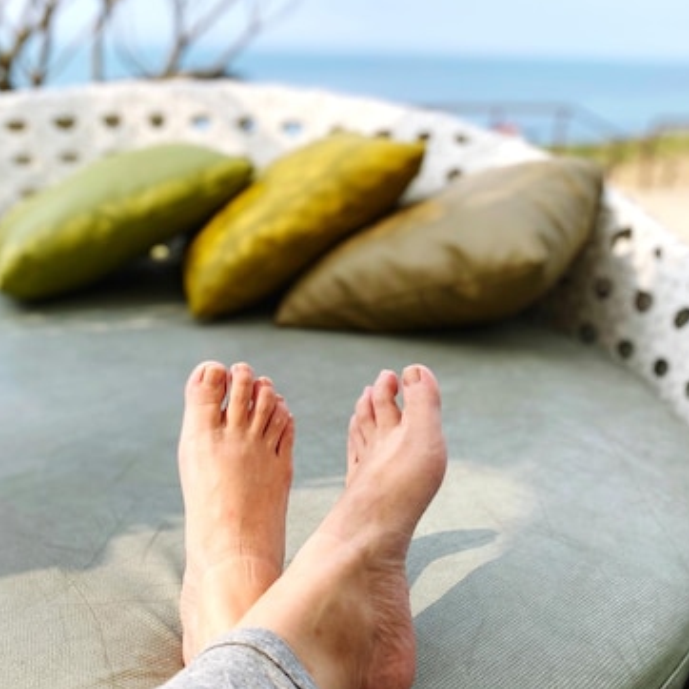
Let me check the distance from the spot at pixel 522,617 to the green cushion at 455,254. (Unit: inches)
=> They're about 24.2 inches apart.
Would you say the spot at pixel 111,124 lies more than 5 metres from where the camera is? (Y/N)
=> N
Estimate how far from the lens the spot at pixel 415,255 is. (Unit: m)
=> Roughly 1.458 metres from the viewpoint.
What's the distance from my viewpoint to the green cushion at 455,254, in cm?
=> Around 143.4 centimetres.
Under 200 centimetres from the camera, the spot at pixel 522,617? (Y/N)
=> Y
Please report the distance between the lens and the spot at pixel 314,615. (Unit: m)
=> The spot at pixel 314,615 sits about 0.787 metres away.
